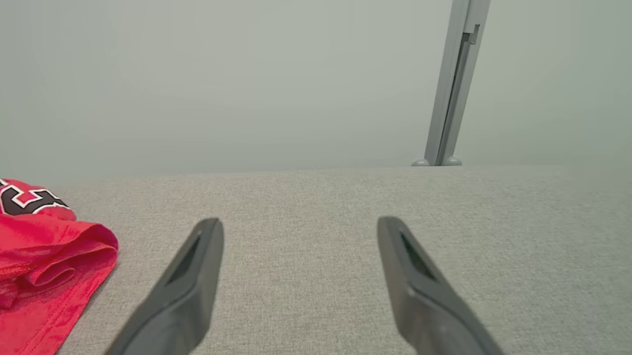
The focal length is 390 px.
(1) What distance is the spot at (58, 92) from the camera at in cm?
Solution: 70.1
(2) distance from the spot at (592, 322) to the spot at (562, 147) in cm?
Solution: 69.0
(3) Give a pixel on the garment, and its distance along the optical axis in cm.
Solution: (2, 278), 23.6 cm
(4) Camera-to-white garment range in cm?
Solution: white garment not visible
